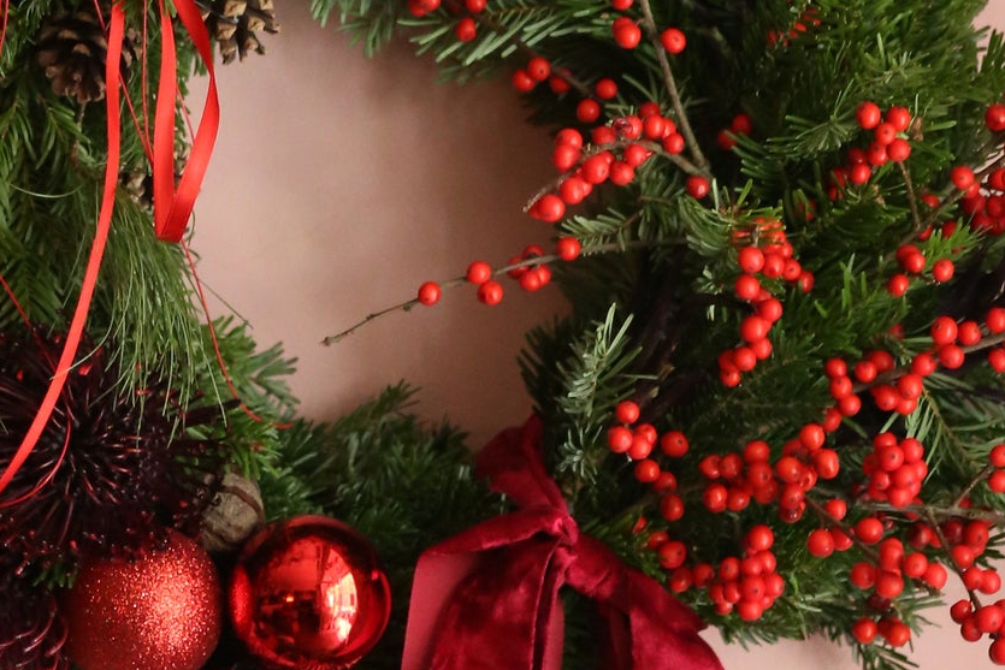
Determine whether the red berry sprig at pixel x=758, y=303 is narrower than 46 mm.
yes

Camera distance of the red berry sprig at pixel x=758, y=303? Use mm. A rough figure will do.
831 mm

Find the depth of the matte red ornament ball at pixel x=146, y=616. Use mm. A rough figure will do.
820 mm

